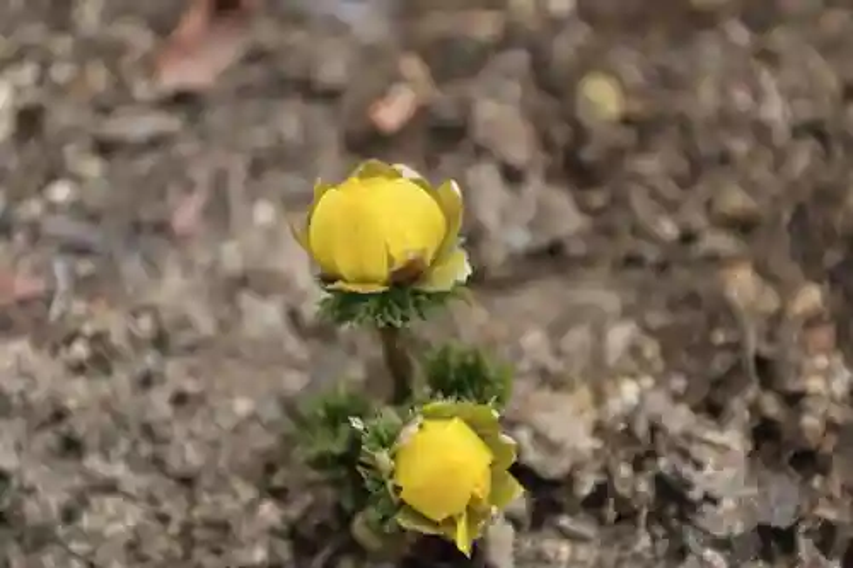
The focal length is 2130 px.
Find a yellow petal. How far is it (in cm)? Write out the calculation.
Position in the image: (441, 468)
Endpoints: (420, 512), (463, 422)
Size in pixels = √((463 − 420)² + (512 − 422)²) = 100 px
Real size ≈ 1.5 cm
Distance from the camera = focal length × real size / size in pixels = 2130 × 1.5 / 100 = 31.9 cm
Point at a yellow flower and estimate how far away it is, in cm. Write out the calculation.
Position in the image: (386, 231)
Endpoints: (295, 231), (458, 237)
Size in pixels = √((458 − 295)² + (237 − 231)²) = 163 px
Real size ≈ 2.5 cm
Distance from the camera = focal length × real size / size in pixels = 2130 × 2.5 / 163 = 32.7 cm
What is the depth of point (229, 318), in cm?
40.8
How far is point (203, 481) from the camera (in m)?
0.378
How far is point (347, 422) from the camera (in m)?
0.361
